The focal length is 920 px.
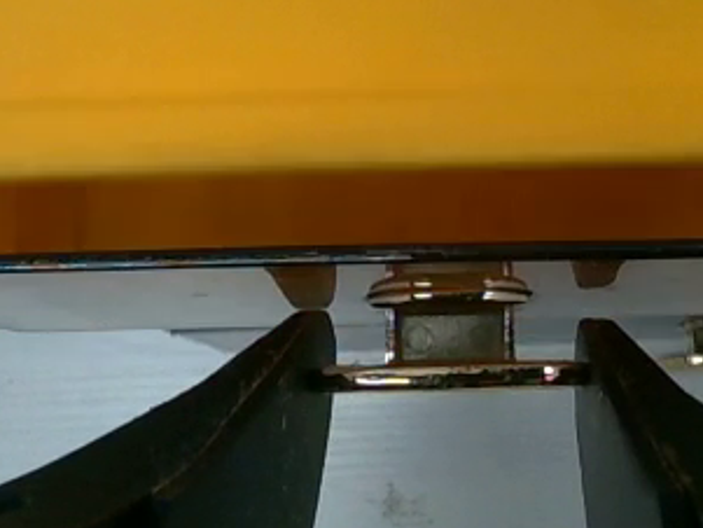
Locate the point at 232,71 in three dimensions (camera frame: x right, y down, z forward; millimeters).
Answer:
(-13, -22, 108)

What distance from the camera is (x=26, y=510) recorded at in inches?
2.98

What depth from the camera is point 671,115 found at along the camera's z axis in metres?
0.100

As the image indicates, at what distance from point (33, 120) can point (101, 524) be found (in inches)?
2.18

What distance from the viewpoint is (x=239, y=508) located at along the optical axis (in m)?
0.097

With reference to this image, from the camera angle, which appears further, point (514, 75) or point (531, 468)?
point (531, 468)

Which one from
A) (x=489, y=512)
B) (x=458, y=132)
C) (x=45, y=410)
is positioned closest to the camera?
(x=458, y=132)

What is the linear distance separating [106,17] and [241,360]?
46mm

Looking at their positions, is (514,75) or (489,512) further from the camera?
(489,512)

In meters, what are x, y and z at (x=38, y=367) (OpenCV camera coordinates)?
(-0.110, 0.037, 0.346)

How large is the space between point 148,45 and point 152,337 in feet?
0.799

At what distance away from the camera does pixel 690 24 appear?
0.335 feet

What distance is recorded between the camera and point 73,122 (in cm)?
10.7

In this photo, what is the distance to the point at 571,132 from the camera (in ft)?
0.330

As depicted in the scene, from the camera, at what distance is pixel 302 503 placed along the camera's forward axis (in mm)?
129

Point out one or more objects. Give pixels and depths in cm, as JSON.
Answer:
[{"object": "gold drawer handle", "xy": [447, 339], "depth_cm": 13.9}]

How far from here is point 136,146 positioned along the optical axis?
106 millimetres

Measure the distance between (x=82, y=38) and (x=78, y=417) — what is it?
0.254 meters
